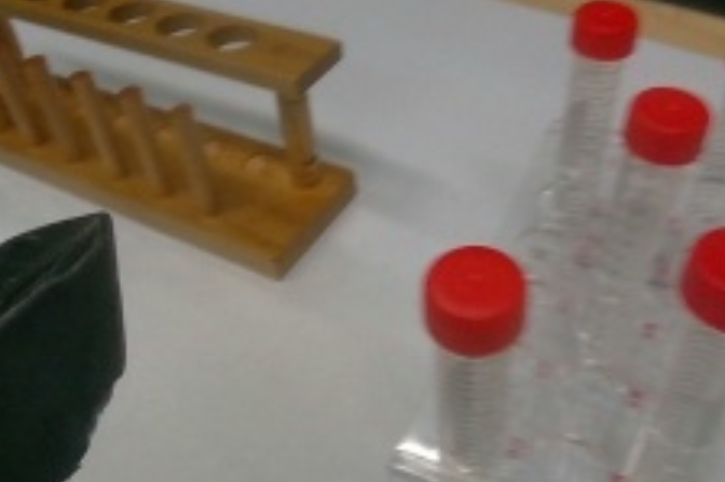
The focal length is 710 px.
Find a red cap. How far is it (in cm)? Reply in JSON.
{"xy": [474, 279], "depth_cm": 13.8}
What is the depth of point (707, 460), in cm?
16.6
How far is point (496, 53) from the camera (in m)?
0.455
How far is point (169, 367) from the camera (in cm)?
27.9
